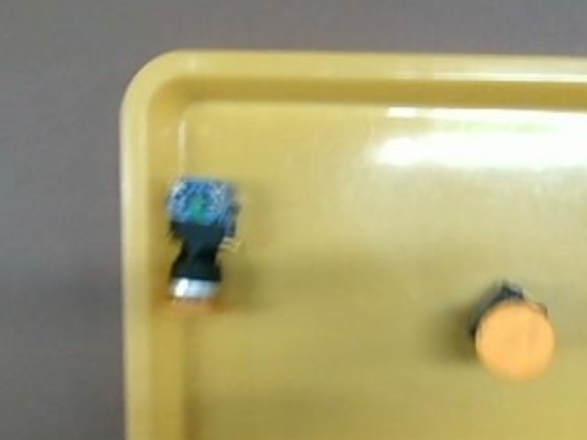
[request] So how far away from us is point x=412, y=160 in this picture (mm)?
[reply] It's roughly 423 mm from the lens.
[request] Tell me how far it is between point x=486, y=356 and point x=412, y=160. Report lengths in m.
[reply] I'd say 0.131 m.
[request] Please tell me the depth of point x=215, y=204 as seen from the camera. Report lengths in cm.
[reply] Close to 41.6 cm.
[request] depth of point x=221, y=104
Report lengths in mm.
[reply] About 445 mm.
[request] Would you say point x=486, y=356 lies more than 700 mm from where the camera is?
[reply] No.
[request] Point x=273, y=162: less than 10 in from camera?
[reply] No.
